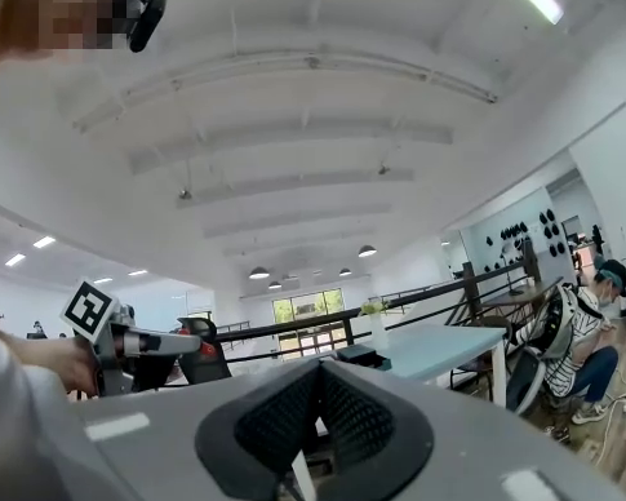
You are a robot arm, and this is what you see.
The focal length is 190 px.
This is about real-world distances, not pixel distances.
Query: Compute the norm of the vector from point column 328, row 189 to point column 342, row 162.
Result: roughly 32.7 in
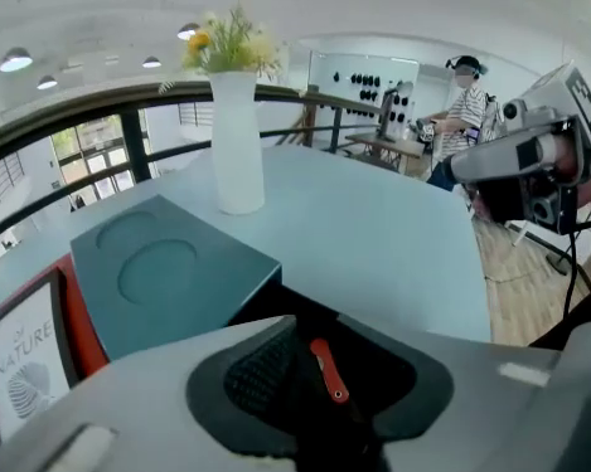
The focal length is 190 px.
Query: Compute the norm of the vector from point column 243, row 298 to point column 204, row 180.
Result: roughly 17.3 in
